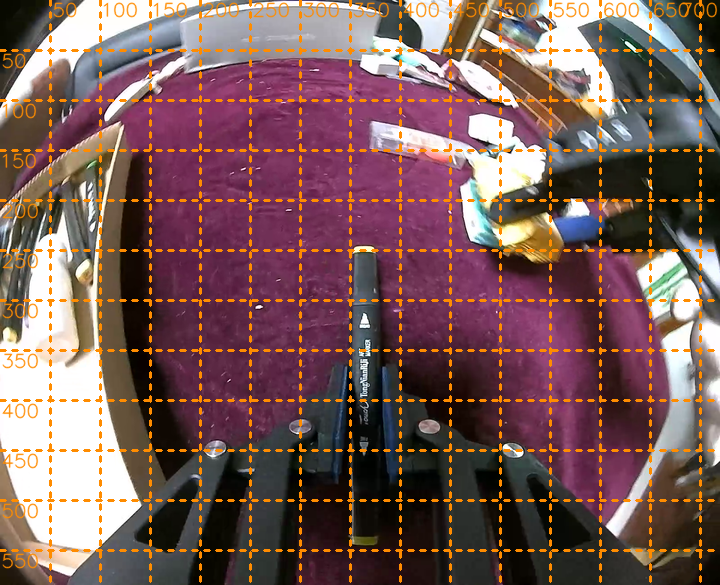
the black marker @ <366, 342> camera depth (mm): 121
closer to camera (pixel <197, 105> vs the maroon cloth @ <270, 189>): maroon cloth @ <270, 189>
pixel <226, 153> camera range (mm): 174
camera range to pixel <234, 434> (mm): 106
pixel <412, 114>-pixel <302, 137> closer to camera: pixel <302, 137>
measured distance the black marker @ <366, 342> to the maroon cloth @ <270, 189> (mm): 121
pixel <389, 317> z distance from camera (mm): 147
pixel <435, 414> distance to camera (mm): 131
